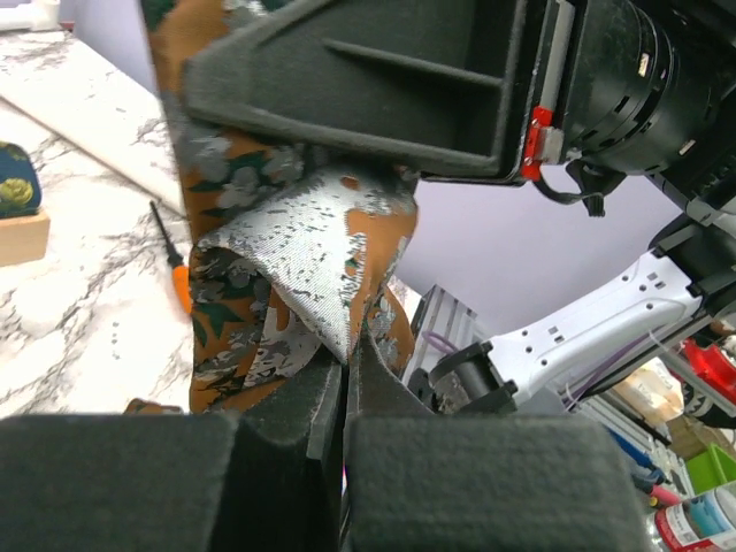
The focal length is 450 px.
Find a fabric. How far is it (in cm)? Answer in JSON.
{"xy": [303, 229], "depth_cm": 11.1}
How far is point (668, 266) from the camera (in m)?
0.42
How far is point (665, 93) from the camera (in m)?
0.17
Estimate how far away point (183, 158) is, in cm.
10.6
